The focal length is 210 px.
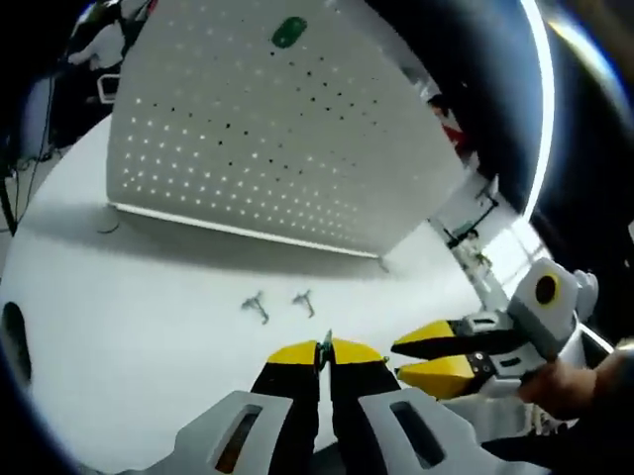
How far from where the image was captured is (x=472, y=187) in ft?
12.62

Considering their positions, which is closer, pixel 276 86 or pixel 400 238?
pixel 276 86

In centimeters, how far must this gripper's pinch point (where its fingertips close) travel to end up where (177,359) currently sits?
18.8

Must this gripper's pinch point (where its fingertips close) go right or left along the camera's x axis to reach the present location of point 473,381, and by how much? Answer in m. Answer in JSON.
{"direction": "right", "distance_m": 0.094}

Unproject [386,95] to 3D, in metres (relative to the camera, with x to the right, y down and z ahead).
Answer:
(0.095, -0.210, 0.237)

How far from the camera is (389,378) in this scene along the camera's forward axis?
6.3 cm

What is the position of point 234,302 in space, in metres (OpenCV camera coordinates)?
(-0.122, 0.086, 0.275)

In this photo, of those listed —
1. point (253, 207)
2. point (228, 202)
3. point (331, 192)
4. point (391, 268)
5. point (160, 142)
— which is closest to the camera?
point (160, 142)

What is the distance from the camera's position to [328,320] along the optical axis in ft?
1.18

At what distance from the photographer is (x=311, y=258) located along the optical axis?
44.7cm

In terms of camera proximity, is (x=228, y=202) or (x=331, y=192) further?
(x=331, y=192)

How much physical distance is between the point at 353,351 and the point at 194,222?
32.8 cm

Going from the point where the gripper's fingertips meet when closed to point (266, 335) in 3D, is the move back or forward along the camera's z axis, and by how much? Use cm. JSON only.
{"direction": "forward", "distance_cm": 14.7}

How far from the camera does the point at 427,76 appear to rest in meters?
1.99

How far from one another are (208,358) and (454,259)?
1926 millimetres

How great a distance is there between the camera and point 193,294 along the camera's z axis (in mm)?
242

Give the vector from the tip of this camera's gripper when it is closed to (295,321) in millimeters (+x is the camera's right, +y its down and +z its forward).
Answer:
(-36, 75, 194)

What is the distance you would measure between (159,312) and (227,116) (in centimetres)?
25.3

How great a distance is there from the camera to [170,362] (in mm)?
165

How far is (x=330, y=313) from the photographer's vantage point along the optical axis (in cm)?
37.3

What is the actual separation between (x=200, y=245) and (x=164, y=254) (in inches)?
2.51

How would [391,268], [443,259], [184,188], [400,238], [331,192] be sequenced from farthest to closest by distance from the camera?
1. [443,259]
2. [391,268]
3. [400,238]
4. [331,192]
5. [184,188]

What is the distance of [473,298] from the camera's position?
124.5 centimetres

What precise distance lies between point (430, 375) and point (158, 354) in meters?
0.26

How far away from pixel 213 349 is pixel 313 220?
29.0 centimetres

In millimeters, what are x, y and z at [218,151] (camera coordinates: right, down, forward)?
(-134, -119, 236)

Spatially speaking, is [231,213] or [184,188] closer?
[184,188]
